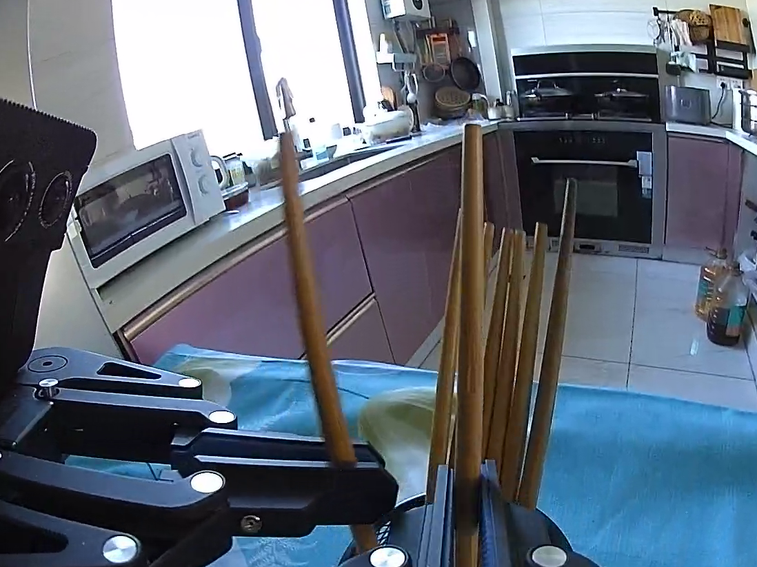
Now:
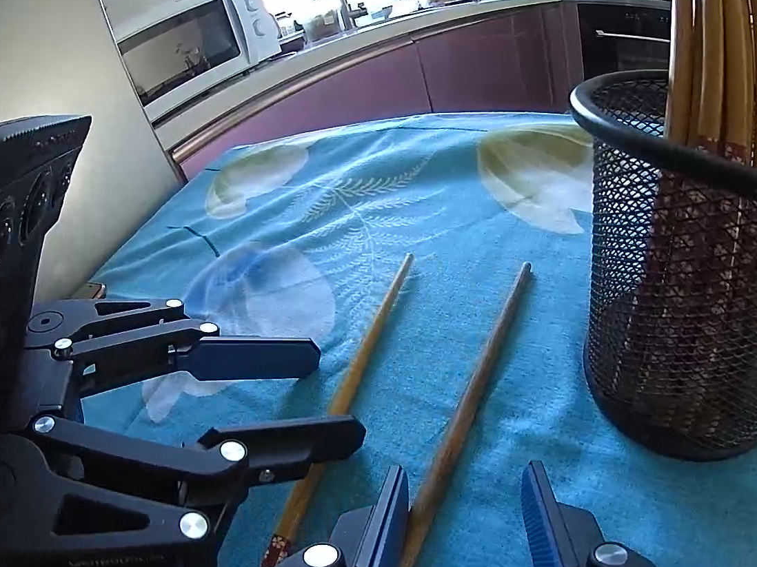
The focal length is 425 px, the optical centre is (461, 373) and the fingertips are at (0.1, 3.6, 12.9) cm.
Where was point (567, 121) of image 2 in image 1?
[432, 387]
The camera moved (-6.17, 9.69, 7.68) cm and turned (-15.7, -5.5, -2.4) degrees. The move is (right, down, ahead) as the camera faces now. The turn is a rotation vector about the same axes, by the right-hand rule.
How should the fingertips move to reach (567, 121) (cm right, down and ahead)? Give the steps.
Match in image 1: (432, 387)
Lens distortion: too large to triangulate
Depth ≈ 26.0 cm
Right of the camera ≈ 7.6 cm
Down from the camera ≈ -18.2 cm
Offset = (right, down, depth) - fingertips = (7.6, -18.2, 26.0) - (0.1, 3.6, 12.9) = (7.5, -21.8, 13.1) cm
Between the fingers? no
